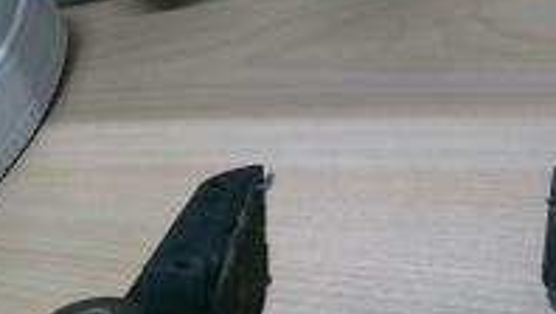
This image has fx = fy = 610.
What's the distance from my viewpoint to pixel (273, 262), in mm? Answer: 163 mm
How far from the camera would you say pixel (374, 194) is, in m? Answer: 0.163 m
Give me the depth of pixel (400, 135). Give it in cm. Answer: 17.5 cm
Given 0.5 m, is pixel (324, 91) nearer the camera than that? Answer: Yes
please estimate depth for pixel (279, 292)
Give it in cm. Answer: 15.5 cm
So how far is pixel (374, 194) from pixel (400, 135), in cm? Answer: 2.2 cm
